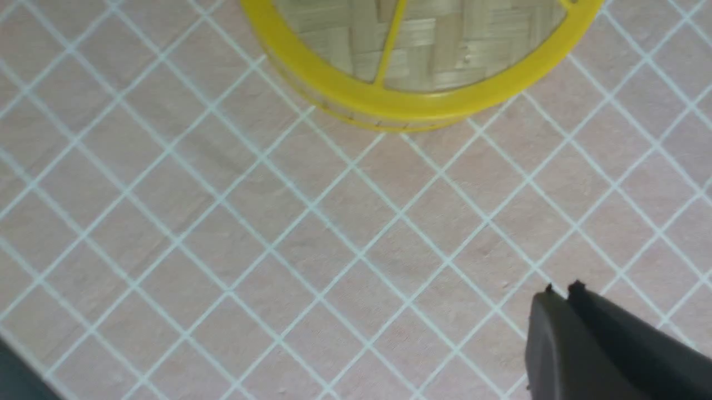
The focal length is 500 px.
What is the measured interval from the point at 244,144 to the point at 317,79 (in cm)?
9.4

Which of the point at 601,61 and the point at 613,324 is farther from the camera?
the point at 601,61

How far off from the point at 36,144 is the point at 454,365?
332 millimetres

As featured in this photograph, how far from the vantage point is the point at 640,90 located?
0.369 meters

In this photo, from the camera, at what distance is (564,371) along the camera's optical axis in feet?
0.272

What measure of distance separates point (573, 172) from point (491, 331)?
130mm

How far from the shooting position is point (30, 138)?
35.4 centimetres

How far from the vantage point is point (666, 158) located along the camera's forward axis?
1.212 feet

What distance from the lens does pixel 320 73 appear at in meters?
0.291

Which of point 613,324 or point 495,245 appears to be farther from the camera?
point 495,245

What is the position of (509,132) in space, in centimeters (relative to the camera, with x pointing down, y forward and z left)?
(-5.6, 36.6, -10.4)

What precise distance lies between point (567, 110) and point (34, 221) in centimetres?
38.5

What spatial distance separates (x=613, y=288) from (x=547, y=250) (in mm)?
56

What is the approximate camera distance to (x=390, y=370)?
360 mm

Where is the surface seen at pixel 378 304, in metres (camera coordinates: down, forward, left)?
(0.069, 0.361, -0.008)

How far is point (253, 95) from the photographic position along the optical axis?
0.359 meters

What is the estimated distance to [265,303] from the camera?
0.358 meters

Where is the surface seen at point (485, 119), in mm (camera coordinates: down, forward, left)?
(-65, 365, -86)

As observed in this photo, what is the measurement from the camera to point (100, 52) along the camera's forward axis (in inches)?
14.03

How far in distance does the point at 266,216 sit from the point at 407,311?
0.398 ft

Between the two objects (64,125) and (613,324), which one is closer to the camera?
(613,324)
